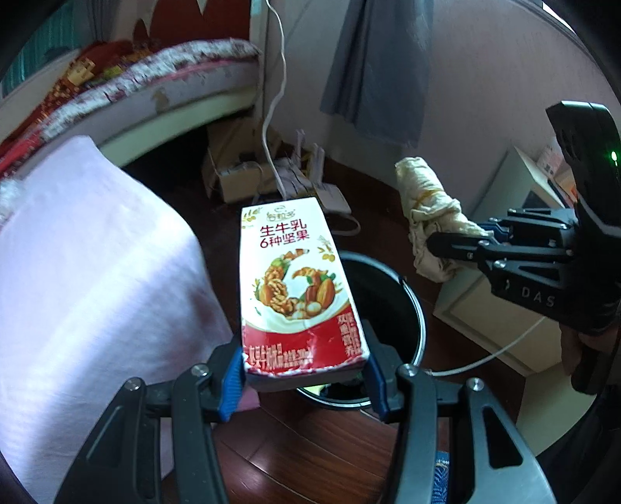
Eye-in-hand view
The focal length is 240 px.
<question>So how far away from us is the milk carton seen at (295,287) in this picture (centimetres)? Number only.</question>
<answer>10.7</answer>
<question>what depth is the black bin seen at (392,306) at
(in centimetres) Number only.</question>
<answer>38.5</answer>
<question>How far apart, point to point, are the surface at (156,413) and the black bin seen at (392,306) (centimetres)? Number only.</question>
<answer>38.5</answer>
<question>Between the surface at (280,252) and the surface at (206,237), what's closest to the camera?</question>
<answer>surface at (280,252)</answer>
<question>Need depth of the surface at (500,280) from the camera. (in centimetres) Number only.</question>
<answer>9.0</answer>
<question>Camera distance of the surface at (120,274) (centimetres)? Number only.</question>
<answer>11.3</answer>
